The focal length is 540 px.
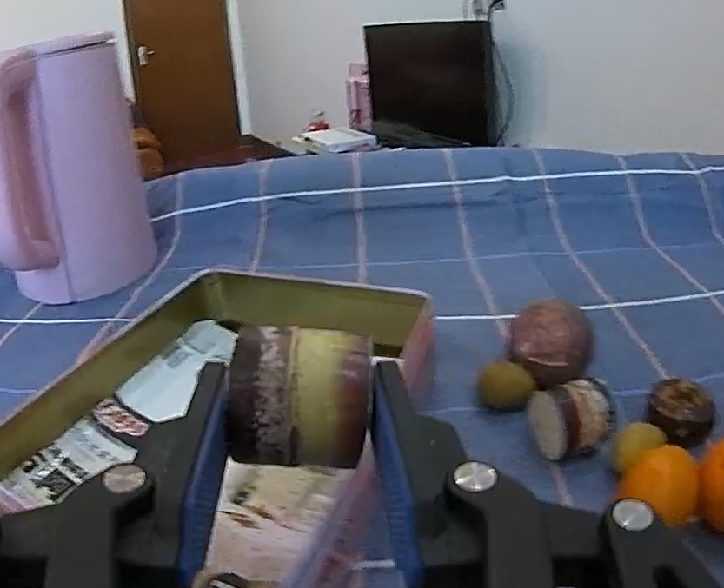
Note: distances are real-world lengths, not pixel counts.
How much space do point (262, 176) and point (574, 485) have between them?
0.39 m

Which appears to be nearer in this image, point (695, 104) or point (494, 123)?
point (695, 104)

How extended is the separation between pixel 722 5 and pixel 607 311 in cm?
115.2

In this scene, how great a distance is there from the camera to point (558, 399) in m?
0.22

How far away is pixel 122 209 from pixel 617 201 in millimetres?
442

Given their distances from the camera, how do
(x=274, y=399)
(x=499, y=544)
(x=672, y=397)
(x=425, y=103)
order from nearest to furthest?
(x=499, y=544) → (x=274, y=399) → (x=672, y=397) → (x=425, y=103)

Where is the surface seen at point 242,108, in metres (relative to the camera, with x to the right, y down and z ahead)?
(-0.993, -1.570, 4.224)

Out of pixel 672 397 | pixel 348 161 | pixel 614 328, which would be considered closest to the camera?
pixel 672 397

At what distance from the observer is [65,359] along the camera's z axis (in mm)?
312

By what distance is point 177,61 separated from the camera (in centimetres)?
379.8

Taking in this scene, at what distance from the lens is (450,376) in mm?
294

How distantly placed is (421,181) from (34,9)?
4.13m

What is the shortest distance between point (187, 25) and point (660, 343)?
4.35 metres

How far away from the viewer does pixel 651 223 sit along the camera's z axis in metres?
0.45

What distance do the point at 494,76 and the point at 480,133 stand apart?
198 millimetres

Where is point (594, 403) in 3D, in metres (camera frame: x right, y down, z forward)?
(0.105, 0.050, 0.220)

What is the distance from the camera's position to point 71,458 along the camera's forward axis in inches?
8.71

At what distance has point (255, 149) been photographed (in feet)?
13.22

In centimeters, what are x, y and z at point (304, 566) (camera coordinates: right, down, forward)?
(-1.5, 8.1, 14.2)

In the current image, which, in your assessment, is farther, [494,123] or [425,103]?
[425,103]

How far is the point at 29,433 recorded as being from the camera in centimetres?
20.4

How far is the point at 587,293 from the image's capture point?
0.36 meters

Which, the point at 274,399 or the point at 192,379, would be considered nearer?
the point at 274,399
